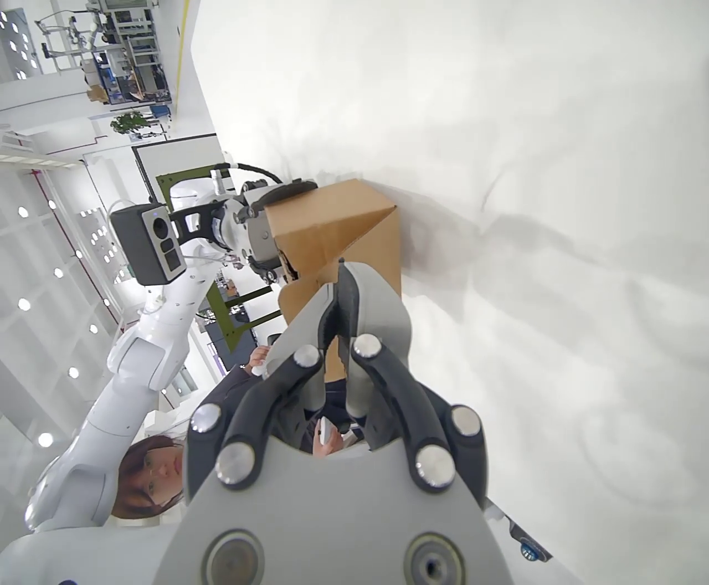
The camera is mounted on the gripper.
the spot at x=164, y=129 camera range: 5.065 meters
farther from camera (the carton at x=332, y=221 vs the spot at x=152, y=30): the spot at x=152, y=30
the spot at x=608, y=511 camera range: 0.142 meters
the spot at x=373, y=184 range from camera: 0.219 meters
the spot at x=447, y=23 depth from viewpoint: 0.122 meters
